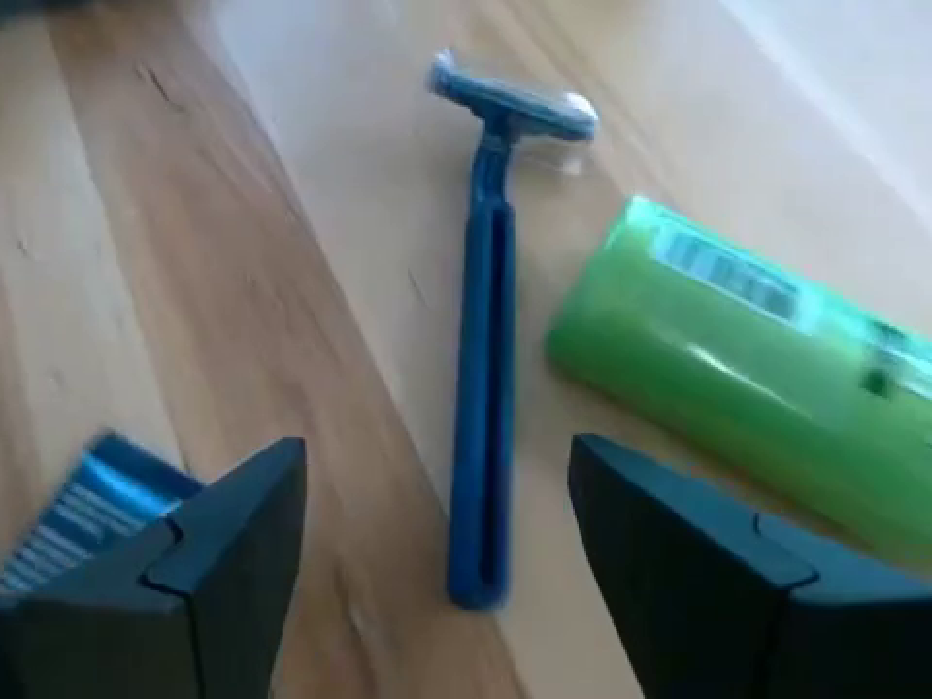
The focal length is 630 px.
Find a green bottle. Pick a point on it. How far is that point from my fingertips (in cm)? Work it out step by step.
Where the fingertips would meet: pixel (450, 455), depth ≈ 10.9 cm
Green bottle: pixel (806, 389), depth ≈ 10.5 cm
Ahead = object depth - fingertip depth = 10.5 - 10.9 = -0.4 cm
Right of the fingertips ≈ 6.0 cm
Down from the fingertips ≈ -1.2 cm
Straight-line distance = sqrt(ahead^2 + right^2 + down^2) = sqrt((-0.4)^2 + 6.0^2 + (-1.2)^2) = 6.1 cm
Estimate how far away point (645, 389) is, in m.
0.119
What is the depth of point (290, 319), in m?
0.137
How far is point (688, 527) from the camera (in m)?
0.071
